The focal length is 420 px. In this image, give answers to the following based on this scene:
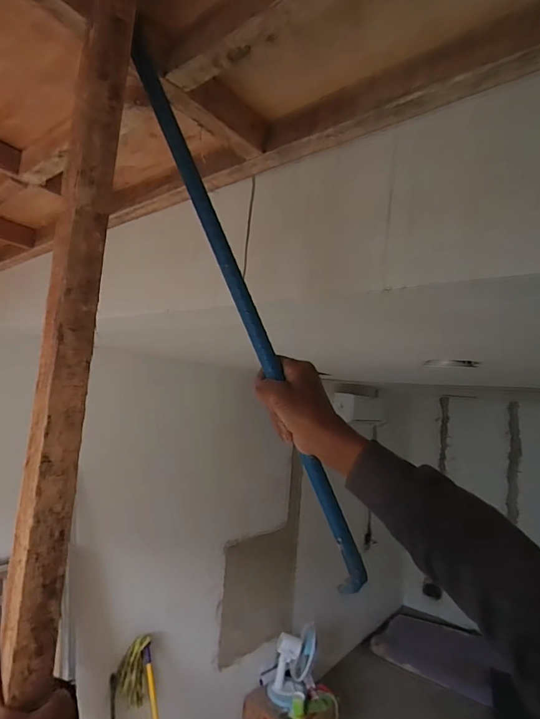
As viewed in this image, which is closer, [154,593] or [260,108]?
[260,108]

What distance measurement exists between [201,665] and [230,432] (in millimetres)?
1231

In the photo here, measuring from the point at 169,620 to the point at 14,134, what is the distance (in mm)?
2199

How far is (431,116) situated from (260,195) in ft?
1.00

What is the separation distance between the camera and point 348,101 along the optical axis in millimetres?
603

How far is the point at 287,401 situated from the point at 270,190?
1.467ft

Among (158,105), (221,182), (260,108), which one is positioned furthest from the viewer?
(221,182)

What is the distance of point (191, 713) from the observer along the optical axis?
6.705ft

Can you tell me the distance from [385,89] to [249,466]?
2.11 metres

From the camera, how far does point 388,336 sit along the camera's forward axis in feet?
5.12

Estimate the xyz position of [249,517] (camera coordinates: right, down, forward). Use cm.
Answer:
(-11.8, 92.0, 242.1)

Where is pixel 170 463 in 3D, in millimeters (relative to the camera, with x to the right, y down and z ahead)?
(-532, 555, 2224)

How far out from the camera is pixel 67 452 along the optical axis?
1.234 ft

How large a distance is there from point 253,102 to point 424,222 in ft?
1.07

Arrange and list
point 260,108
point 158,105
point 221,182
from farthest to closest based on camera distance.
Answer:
1. point 221,182
2. point 260,108
3. point 158,105

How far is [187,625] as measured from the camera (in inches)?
85.89

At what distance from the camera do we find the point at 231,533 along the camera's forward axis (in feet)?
7.78

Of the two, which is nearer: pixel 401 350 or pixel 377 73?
pixel 377 73

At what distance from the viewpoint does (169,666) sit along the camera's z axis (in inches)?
80.49

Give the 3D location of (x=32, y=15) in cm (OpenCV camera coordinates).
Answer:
(-30.6, -44.3, 53.5)

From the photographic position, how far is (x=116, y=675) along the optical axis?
1846 millimetres

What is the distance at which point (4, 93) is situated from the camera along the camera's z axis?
688mm

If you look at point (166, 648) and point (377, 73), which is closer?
point (377, 73)
